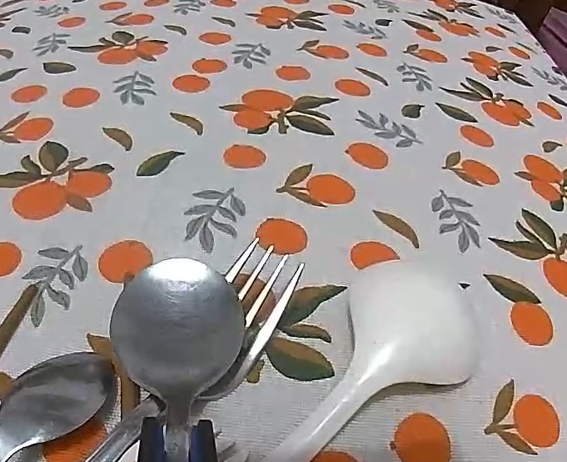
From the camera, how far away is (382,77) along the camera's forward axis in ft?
1.051

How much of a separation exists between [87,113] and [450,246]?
19.3 centimetres

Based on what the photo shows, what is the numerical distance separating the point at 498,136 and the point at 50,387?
277mm

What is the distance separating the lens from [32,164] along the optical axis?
0.733 ft

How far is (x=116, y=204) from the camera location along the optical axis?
0.688 ft

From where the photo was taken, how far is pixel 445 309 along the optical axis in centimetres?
16.5

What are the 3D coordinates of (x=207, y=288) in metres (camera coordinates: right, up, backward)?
(-0.024, -0.018, -0.161)

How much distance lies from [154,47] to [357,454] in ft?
0.908

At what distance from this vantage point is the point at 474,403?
166mm

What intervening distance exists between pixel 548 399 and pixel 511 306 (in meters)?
0.043

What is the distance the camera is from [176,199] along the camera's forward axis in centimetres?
21.5

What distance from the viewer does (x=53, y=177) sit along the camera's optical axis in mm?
218

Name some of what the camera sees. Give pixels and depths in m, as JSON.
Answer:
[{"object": "smooth round-bowled steel spoon", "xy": [177, 323], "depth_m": 0.153}]

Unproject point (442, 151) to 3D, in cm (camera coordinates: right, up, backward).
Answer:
(8.7, 4.5, -26.9)

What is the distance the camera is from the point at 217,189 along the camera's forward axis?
22.3 cm

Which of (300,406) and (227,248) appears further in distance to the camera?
(227,248)

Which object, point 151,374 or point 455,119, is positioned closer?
point 151,374
